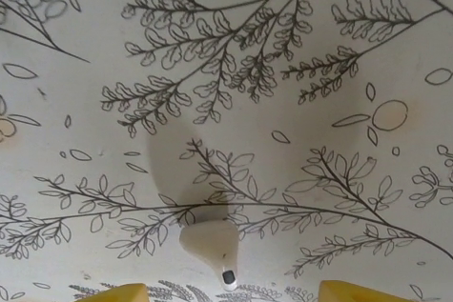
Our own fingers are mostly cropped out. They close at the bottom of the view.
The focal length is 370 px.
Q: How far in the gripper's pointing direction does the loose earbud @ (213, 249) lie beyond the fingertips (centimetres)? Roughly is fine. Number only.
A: 1
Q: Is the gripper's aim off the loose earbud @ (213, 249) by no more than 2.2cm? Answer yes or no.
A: yes
